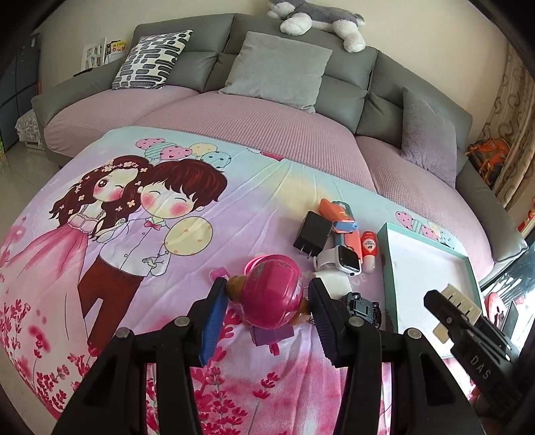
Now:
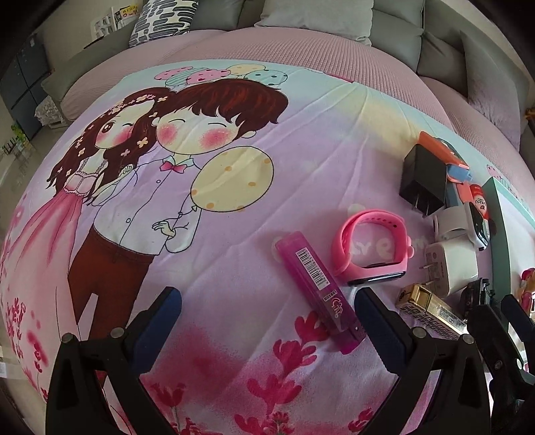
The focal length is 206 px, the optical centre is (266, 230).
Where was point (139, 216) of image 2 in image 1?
[133, 254]
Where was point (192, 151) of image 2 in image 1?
[164, 216]
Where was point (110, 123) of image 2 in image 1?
[105, 180]
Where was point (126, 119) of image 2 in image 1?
[117, 181]
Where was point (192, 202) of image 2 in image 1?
[165, 249]
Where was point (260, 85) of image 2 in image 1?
[211, 167]
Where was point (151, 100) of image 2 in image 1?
[135, 169]
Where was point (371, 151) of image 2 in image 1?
[276, 219]
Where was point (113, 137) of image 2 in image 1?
[108, 193]
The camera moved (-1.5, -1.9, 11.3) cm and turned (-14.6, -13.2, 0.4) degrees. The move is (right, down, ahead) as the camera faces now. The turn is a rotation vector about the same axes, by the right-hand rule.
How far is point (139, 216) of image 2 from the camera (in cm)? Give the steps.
In image 1: (133, 254)
Lens distortion: too large to triangulate
Depth by eye ≈ 13.7 cm
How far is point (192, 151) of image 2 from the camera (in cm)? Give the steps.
In image 1: (164, 216)
Lens distortion: too large to triangulate
Depth by eye ≈ 16.5 cm
